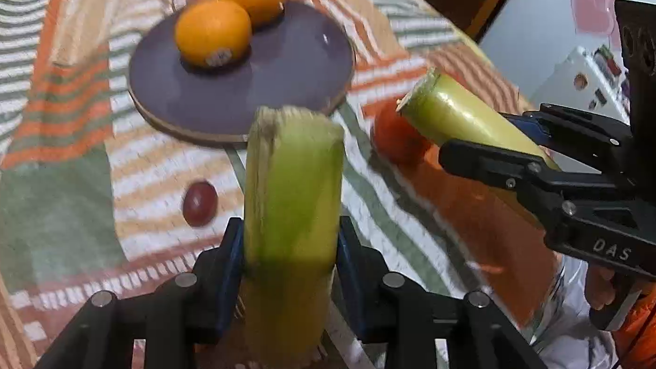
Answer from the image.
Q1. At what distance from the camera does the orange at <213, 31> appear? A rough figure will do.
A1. 198 mm

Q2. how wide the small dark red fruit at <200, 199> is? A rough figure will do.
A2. 20 mm

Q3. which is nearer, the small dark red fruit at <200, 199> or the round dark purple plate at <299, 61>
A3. the small dark red fruit

